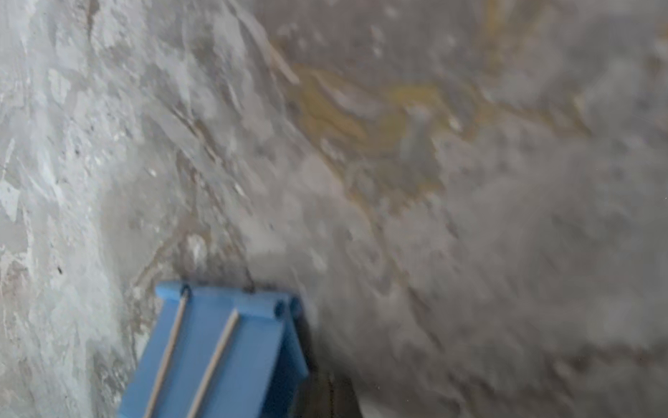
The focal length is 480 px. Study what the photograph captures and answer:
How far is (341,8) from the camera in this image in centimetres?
7.2

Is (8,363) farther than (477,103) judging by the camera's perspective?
Yes

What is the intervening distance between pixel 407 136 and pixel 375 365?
45 millimetres

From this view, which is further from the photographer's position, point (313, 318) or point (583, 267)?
point (313, 318)

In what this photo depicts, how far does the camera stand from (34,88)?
0.17 meters

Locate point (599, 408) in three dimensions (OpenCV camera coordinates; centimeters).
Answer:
(3.6, 2.5, 7.1)

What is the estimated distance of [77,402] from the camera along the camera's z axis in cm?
26.5

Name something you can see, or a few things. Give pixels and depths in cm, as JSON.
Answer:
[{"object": "blue folding metal clip", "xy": [218, 387], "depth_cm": 11.4}]

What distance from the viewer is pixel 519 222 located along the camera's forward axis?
0.221 ft

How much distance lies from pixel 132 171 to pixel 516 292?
110 mm

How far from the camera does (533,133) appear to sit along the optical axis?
6.1cm

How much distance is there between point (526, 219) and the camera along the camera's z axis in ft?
0.22

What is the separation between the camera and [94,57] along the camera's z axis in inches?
5.13

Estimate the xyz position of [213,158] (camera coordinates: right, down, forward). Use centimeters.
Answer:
(-2.8, -1.1, 11.0)

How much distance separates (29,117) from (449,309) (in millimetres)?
173

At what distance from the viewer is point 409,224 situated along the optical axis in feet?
0.26

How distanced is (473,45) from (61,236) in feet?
0.62

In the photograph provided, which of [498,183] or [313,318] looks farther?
[313,318]
